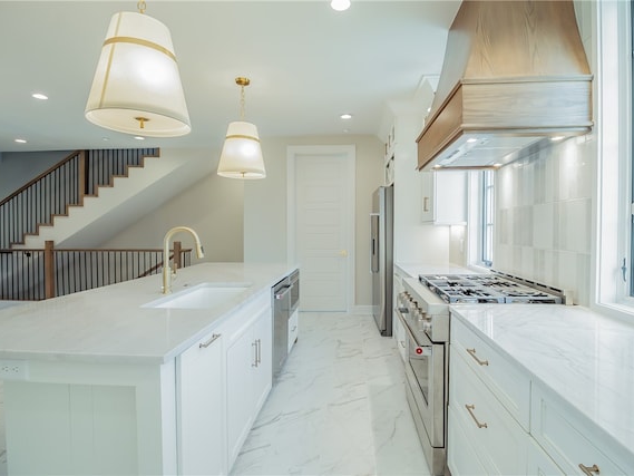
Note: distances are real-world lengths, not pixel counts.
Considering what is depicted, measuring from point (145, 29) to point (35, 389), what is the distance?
1.49 meters

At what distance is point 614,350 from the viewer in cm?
101

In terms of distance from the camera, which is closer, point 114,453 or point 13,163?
point 114,453

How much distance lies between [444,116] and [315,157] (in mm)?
3504

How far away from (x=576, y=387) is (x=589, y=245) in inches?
38.5

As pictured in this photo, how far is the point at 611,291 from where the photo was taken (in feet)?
4.62

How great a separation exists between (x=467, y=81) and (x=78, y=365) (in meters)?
1.87

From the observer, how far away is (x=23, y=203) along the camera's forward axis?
673 centimetres

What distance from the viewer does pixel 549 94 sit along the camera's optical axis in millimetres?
1434

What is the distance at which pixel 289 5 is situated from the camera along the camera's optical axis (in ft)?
6.94

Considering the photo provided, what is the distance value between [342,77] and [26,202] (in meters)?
6.91

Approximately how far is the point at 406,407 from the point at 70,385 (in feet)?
6.67

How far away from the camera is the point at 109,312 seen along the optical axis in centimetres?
160

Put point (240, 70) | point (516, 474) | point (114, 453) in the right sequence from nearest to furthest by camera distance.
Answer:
point (516, 474)
point (114, 453)
point (240, 70)

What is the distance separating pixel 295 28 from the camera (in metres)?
2.35

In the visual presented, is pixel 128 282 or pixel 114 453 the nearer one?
pixel 114 453

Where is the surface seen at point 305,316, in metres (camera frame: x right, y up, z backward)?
(-0.15, -1.15, -4.94)

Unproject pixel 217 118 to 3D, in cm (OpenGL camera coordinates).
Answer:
(-125, 152, -433)

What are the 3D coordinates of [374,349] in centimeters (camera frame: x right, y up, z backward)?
(63, -119, -356)

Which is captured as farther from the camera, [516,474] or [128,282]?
[128,282]

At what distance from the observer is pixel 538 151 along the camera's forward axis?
1.90 m

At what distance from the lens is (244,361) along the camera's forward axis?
6.40ft

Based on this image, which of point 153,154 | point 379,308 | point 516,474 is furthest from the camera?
point 153,154
